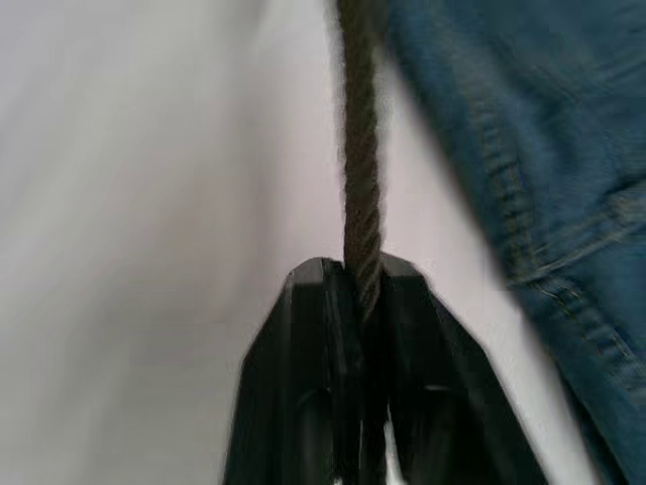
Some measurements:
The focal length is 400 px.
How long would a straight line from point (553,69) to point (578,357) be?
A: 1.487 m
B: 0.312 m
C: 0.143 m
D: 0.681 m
C: 0.143 m
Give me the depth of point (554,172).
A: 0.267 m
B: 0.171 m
B: 0.171 m
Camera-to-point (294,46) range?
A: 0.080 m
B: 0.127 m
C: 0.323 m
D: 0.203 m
D: 0.203 m
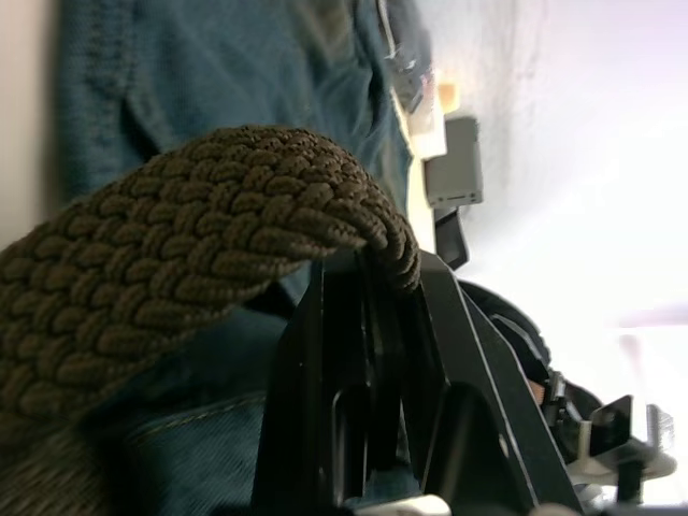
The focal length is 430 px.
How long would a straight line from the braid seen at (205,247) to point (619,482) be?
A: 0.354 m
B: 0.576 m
A: 0.354 m
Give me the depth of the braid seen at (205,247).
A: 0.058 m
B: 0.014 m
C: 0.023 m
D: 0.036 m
A: 0.058 m
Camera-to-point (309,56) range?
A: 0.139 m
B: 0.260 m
B: 0.260 m
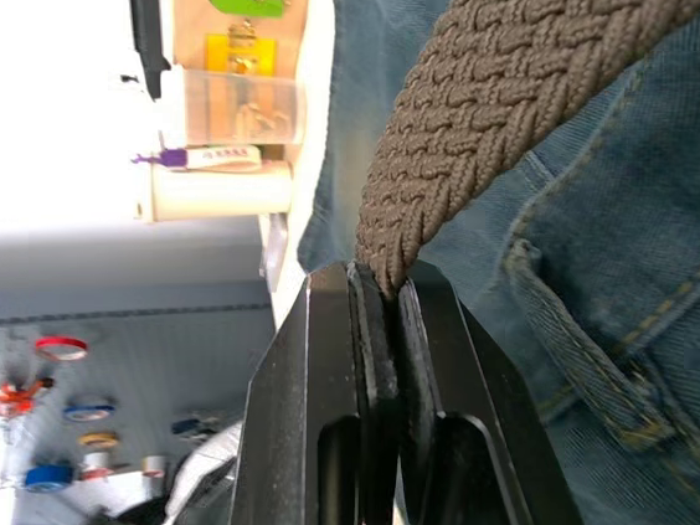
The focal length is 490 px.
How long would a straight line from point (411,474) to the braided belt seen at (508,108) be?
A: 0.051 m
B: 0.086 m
A: 0.051 m
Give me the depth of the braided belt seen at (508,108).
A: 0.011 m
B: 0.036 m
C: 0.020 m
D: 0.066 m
D: 0.066 m
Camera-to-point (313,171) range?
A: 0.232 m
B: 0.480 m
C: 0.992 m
B: 0.480 m
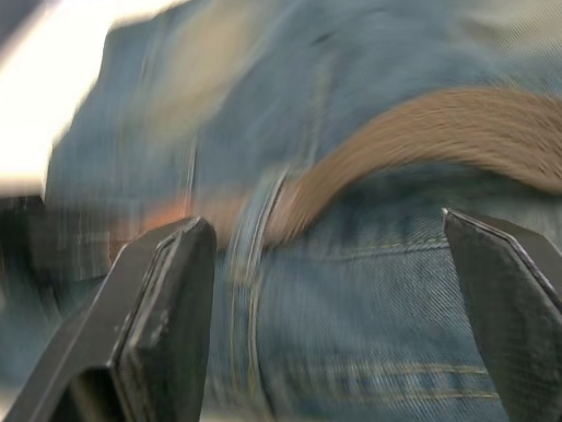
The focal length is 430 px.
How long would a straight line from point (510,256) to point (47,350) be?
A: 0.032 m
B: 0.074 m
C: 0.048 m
B: 0.074 m
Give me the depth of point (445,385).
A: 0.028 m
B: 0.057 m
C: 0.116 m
C: 0.116 m
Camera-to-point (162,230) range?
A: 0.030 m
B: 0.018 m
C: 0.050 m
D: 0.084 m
D: 0.084 m
